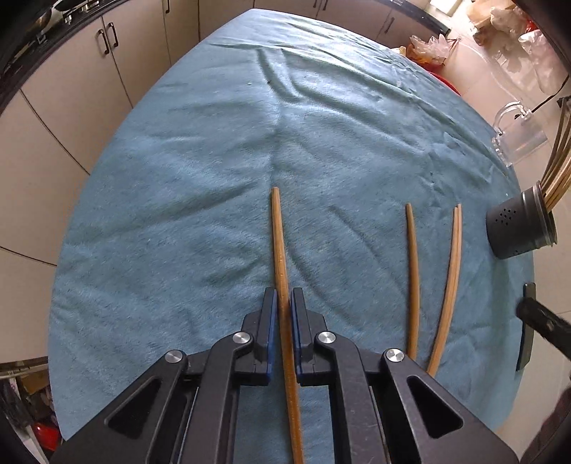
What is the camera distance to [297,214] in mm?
145

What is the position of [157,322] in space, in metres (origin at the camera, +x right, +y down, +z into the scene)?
(-0.076, 0.050, 0.109)

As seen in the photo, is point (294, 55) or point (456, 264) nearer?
point (456, 264)

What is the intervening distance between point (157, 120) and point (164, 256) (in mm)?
118

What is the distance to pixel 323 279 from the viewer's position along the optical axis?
0.447 ft

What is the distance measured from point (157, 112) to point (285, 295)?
0.598 ft

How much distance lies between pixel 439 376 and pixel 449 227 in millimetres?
145

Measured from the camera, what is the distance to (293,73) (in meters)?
0.188

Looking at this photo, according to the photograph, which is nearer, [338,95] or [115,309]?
[115,309]

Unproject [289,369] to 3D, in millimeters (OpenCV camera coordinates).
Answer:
(3, 78, 114)

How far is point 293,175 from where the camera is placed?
152 millimetres

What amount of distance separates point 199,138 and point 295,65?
5.97 inches

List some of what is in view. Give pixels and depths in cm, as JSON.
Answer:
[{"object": "wrinkled blue terry cloth", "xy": [249, 142], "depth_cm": 15.3}, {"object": "chopstick", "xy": [277, 235], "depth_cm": 13.7}]

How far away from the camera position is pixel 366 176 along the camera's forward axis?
0.166 m

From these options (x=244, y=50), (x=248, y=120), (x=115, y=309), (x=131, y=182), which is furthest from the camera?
(x=244, y=50)

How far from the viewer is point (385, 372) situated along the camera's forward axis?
0.194 ft

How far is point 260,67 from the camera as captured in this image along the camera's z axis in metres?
0.182

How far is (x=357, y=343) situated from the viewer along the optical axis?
129 mm
